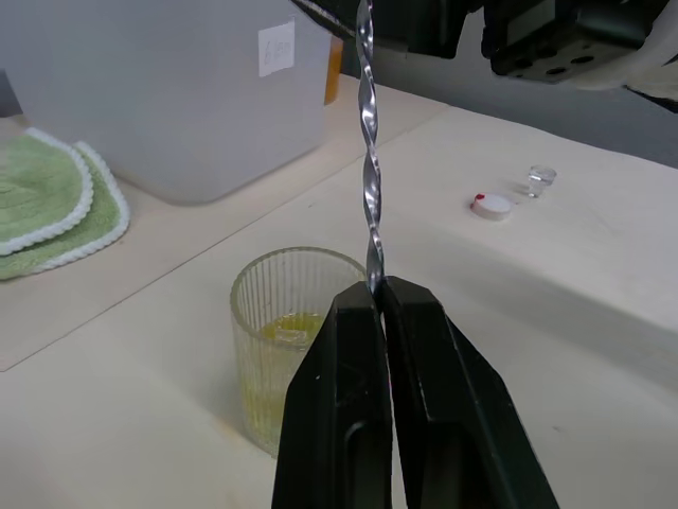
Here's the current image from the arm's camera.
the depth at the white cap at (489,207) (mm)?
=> ~430 millimetres
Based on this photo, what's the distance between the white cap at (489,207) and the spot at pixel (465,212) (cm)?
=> ~2.5 centimetres
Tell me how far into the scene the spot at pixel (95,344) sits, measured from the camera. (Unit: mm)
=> ~274 millimetres
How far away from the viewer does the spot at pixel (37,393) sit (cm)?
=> ~24.3 centimetres
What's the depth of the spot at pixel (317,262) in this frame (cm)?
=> ~22.6 centimetres
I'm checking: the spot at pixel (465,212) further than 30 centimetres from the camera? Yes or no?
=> Yes
